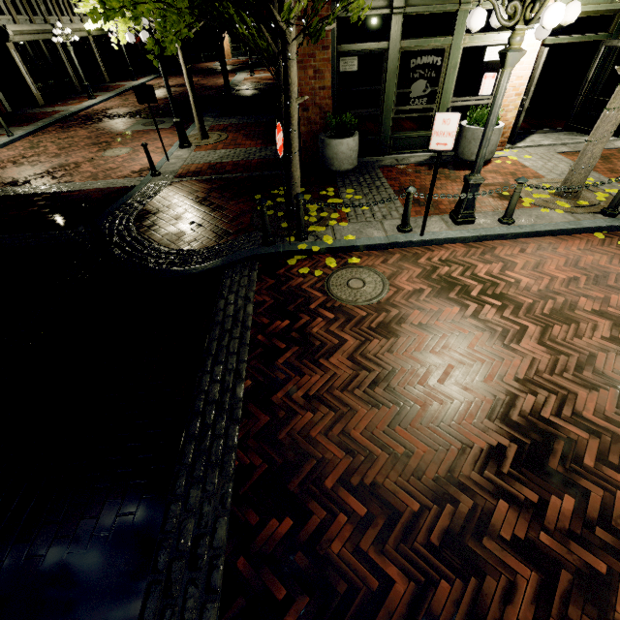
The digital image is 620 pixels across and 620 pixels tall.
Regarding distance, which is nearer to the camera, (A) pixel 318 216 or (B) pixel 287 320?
(B) pixel 287 320

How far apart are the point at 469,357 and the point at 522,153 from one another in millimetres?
8019

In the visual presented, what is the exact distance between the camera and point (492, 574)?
2.42 metres

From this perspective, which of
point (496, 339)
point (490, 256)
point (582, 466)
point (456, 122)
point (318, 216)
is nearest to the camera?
point (582, 466)

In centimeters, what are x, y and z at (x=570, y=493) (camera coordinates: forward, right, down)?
(280, 235, 166)

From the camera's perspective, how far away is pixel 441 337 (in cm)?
420

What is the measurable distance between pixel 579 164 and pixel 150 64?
43.6m

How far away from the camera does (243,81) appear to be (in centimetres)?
2255

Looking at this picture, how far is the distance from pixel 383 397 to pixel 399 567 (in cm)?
153

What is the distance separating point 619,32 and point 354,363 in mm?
11760

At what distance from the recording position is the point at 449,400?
11.5 ft

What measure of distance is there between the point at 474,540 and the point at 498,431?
43.1 inches

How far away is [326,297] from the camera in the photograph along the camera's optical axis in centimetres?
492

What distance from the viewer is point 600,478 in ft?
9.43

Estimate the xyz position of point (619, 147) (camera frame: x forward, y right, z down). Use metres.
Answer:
(8.70, 8.69, -4.56)

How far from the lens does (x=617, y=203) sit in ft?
19.1

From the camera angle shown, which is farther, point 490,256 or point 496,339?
point 490,256

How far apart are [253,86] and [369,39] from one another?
34.7ft

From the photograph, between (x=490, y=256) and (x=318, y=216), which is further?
(x=318, y=216)

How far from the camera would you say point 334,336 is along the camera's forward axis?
4312mm

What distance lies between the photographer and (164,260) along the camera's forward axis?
5.89m

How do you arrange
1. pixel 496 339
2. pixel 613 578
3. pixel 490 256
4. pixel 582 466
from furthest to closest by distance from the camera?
pixel 490 256 > pixel 496 339 > pixel 582 466 > pixel 613 578

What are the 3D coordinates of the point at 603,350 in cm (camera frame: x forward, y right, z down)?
(391, 370, 51)
